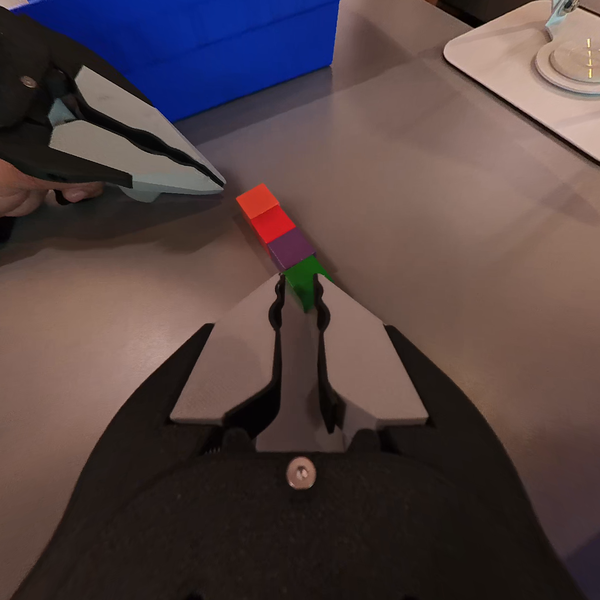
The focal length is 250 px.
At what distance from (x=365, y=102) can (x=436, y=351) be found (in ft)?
0.834

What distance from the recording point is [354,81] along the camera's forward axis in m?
0.272

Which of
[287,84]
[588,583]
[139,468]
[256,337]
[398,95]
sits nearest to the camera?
[139,468]

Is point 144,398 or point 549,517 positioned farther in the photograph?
point 549,517

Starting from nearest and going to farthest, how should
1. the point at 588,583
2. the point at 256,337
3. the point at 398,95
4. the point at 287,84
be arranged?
the point at 256,337 → the point at 588,583 → the point at 398,95 → the point at 287,84

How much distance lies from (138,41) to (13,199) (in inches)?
6.23

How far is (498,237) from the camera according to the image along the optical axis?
0.631ft

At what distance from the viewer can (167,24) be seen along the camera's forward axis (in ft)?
0.661

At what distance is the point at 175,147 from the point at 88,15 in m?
0.112

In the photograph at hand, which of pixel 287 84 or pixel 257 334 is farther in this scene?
pixel 287 84

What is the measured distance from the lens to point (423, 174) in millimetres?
220

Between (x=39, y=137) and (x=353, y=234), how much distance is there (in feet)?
0.671

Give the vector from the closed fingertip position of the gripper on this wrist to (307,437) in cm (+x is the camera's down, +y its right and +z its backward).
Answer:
(9.9, 0.5, -0.2)

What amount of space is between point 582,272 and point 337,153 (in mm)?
210

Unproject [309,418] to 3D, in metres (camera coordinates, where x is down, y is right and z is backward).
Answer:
(0.074, 0.006, -0.158)

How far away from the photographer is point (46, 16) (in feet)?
0.568

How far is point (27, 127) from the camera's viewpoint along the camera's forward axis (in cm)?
14.0

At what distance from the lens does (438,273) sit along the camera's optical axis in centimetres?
18.6

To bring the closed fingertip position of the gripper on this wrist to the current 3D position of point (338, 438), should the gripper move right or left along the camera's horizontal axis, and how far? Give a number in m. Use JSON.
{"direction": "right", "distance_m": 0.024}

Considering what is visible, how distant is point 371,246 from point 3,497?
0.293 m

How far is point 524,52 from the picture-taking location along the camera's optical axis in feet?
0.857

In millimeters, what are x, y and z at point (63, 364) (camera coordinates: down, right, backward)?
(47, -172, -183)

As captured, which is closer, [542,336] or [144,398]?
[144,398]

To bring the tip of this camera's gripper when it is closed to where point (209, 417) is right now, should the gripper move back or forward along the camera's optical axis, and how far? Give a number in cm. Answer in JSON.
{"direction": "back", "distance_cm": 8.9}

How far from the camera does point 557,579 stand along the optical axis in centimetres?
4.1

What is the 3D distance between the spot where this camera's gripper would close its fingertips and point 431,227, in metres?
0.123

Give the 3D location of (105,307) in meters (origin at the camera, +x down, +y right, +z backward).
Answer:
(0.006, -0.152, -0.197)
